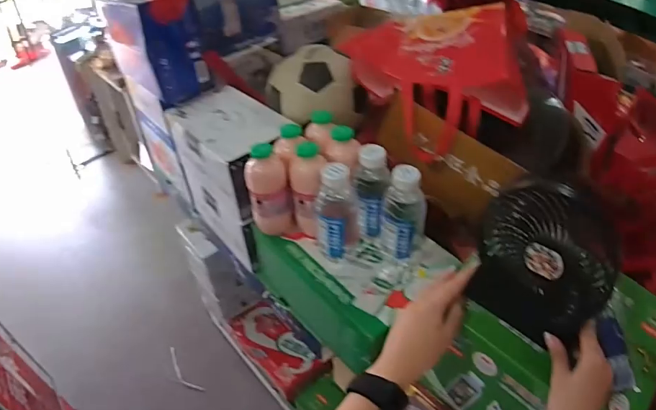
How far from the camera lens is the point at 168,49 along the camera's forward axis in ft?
2.642

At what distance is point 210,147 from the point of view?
79.3 centimetres

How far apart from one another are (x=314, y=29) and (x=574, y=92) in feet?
2.612

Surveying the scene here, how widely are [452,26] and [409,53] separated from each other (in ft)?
0.459

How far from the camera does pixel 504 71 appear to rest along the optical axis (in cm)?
72.6

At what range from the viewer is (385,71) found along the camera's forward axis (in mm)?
791

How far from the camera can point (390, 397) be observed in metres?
0.359

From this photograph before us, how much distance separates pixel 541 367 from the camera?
1.265 feet

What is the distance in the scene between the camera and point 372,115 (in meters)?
0.925

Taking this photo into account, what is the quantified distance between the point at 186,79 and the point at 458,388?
0.774 meters

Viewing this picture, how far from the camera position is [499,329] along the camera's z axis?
1.380ft

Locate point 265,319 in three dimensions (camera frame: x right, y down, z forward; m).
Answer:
(-0.208, 0.396, 1.483)

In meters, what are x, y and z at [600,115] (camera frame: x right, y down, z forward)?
(0.565, -0.174, 0.763)

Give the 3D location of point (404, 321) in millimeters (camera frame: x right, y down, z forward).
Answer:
(78, 114, 427)

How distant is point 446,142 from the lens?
76.3 centimetres
